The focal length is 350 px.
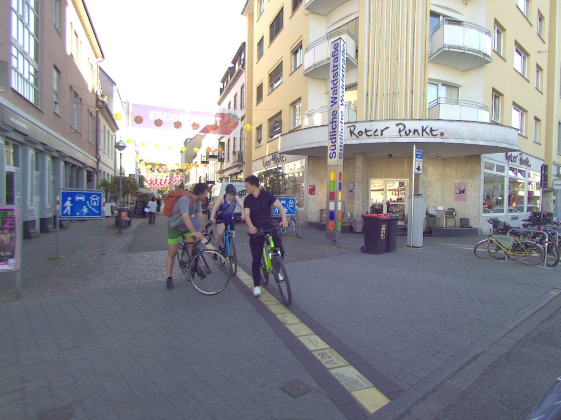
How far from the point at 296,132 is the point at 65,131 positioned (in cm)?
1084

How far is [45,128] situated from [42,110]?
0.64 meters

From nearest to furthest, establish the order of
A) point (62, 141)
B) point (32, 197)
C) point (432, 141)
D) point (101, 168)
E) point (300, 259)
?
point (300, 259), point (32, 197), point (432, 141), point (62, 141), point (101, 168)

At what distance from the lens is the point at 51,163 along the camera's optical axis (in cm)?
1518

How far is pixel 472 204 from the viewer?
51.2 feet

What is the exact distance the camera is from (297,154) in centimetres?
1876

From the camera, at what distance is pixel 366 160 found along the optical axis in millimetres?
15738

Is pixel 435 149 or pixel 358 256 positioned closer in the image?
pixel 358 256

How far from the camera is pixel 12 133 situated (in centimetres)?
1044

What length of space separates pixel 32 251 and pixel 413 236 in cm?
1058

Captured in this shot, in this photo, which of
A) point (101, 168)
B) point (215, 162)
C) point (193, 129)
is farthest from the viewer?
point (215, 162)

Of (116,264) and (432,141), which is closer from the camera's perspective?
(116,264)

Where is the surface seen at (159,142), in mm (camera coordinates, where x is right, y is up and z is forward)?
(-9370, 5039, 27307)

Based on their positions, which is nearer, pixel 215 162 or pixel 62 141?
pixel 62 141

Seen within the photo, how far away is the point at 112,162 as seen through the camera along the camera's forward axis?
35.0 meters

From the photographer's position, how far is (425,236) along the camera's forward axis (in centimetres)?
1367

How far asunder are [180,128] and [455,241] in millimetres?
14405

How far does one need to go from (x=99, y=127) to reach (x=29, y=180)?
1707 centimetres

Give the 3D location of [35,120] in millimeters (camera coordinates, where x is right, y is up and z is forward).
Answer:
(-8384, 2953, 12131)

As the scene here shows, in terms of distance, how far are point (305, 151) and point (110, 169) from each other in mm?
24029

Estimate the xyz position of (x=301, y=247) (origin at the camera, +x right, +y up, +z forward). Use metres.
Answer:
(0.62, -1.06, 10.13)

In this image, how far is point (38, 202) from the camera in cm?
1330

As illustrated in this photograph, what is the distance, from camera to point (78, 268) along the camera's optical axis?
668cm
